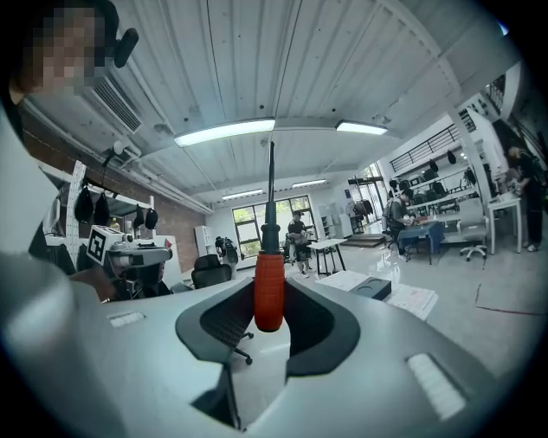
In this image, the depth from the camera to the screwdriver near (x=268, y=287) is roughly 9 centimetres.
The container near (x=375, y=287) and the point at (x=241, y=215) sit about 452 centimetres from each other.
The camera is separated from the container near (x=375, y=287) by 55 centimetres.
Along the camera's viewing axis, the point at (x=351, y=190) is 491 centimetres out.
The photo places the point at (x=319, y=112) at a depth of 164 centimetres.
